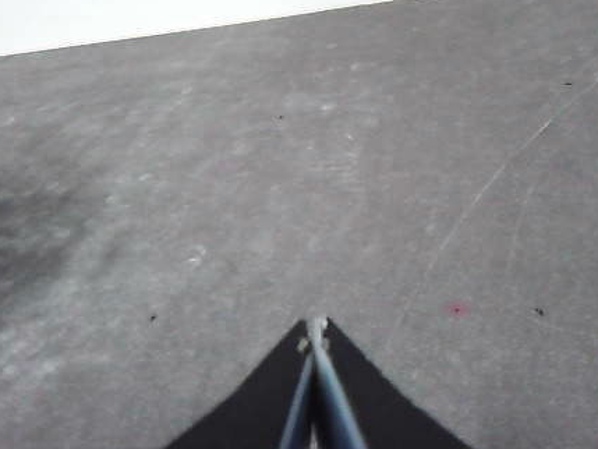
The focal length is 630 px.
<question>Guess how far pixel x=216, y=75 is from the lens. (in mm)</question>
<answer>Close to 635 millimetres.</answer>
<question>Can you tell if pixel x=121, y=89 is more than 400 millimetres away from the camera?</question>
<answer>yes</answer>
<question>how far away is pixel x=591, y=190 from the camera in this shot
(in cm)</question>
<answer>The depth is 35.7 centimetres.</answer>
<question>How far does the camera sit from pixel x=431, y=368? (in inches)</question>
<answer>About 10.8 inches from the camera.</answer>
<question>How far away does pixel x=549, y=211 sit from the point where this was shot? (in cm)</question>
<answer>About 34.8 centimetres from the camera.</answer>
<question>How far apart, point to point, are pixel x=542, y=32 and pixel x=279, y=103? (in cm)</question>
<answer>I'd say 24.9 centimetres.</answer>
